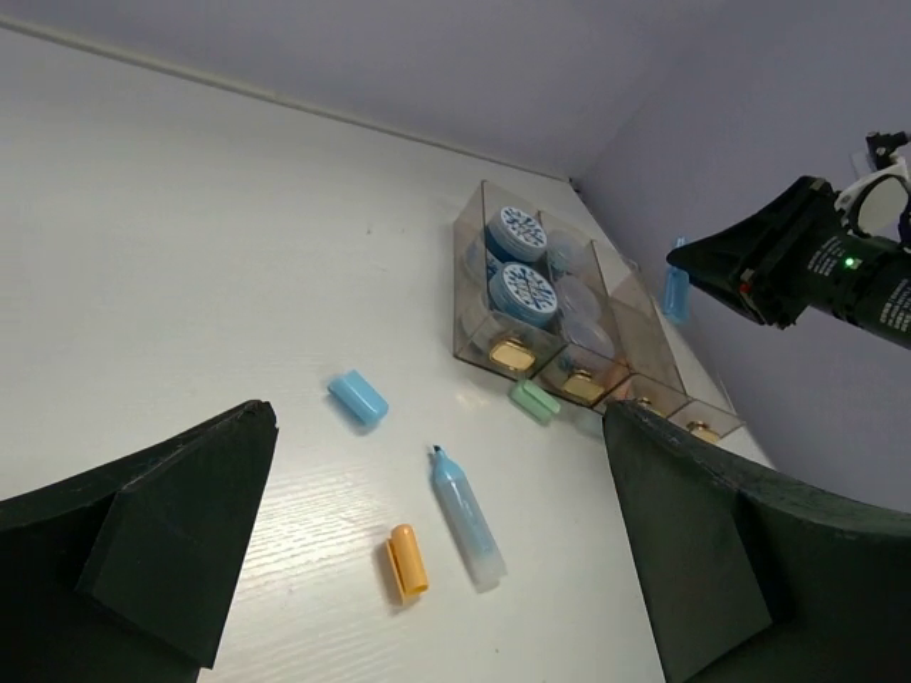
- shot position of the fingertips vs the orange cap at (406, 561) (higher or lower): Higher.
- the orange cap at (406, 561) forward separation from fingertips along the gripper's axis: 29 mm.
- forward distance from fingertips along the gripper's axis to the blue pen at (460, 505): 78 mm.
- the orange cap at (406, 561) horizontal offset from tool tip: 26 mm left.
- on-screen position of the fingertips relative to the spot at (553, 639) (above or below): Above.
